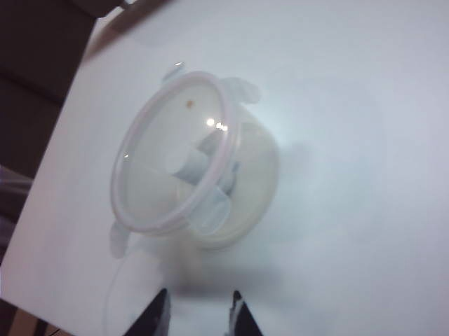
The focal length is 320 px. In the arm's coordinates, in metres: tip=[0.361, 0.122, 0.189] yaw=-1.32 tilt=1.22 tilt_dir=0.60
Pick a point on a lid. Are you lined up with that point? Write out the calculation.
Lid: pixel (175, 152)
Spot straight below the gripper: (388, 327)
Gap right in the image: about -0.134 m
Gap up in the image: about 0.146 m
Image right, in the arm's axes = (cos(yaw), sin(yaw)) = (cos(-1.32), sin(-1.32)) = (0.248, -0.969)
Image up, in the arm's axes = (-sin(yaw), cos(yaw)) = (0.969, 0.248)
Move = gap right * image right + gap up * image up = -0.134 * (0.248, -0.969) + 0.146 * (0.969, 0.248) = (0.108, 0.166) m
Goal = tip + move = (0.361, 0.122) + (0.108, 0.166) = (0.469, 0.288) m
Length of the move = sqrt(0.108^2 + 0.166^2) = 0.198 m
Lined up (within 0.02 m)? 0.198 >= 0.02, so no
